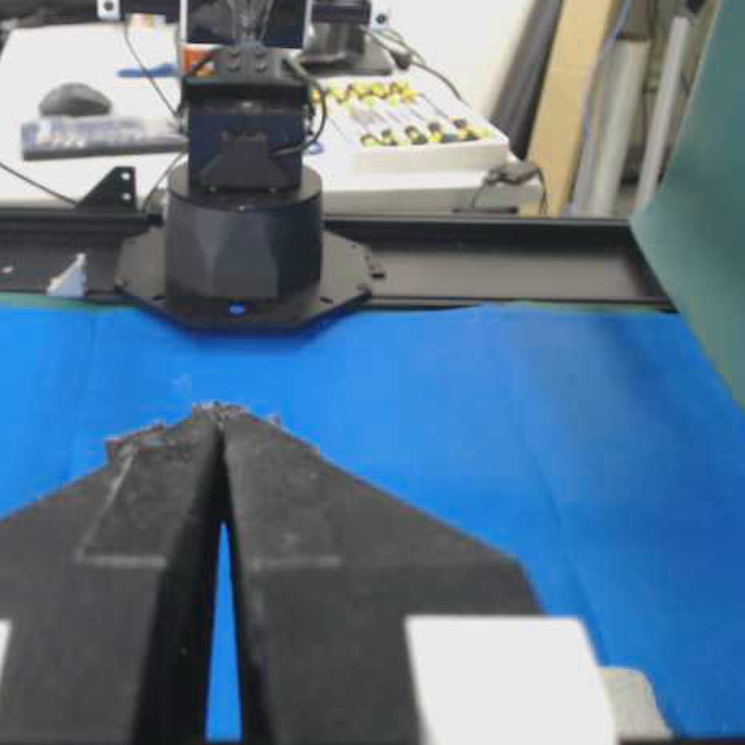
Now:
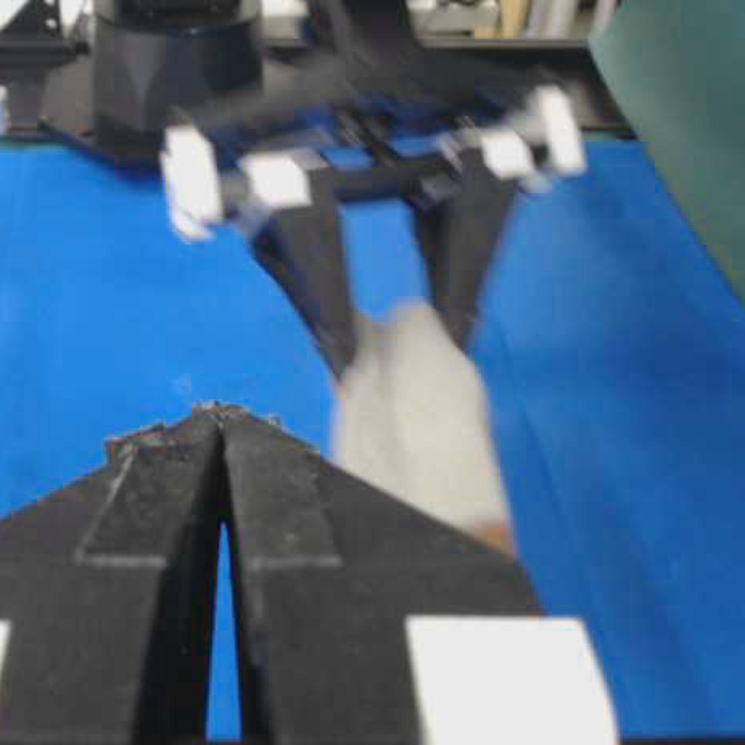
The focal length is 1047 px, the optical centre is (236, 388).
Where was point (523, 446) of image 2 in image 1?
[571, 602]
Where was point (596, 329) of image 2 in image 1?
[640, 491]
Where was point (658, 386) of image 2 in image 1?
[703, 549]
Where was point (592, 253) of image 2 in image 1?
[636, 419]
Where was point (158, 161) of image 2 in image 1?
[223, 325]
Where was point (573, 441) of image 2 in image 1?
[620, 599]
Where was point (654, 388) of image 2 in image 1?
[698, 550]
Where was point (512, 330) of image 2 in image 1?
[559, 490]
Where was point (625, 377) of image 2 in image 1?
[670, 538]
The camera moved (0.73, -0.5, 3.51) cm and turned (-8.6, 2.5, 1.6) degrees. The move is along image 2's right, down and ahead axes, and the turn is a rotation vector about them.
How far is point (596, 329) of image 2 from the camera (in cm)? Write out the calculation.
Match in image 1: (640, 491)
Lens distortion: small
Without the rotation = (640, 491) rotated by (8.6, -2.5, -1.6) degrees = (588, 323)
Shift in x = 588 - 596 = -8 px, too small to triangulate
Estimated depth ≈ 59.9 cm
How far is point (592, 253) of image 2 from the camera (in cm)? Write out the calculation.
Match in image 1: (636, 419)
Lens distortion: small
Without the rotation = (636, 419) rotated by (8.6, -2.5, -1.6) degrees = (586, 251)
Shift in x = 586 - 592 = -6 px, too small to triangulate
Estimated depth ≈ 65.9 cm
